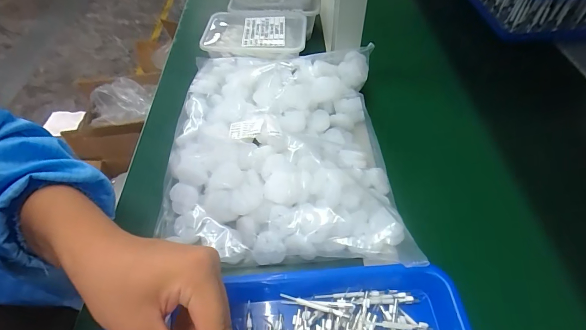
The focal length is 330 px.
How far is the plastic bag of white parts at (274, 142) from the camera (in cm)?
42.4
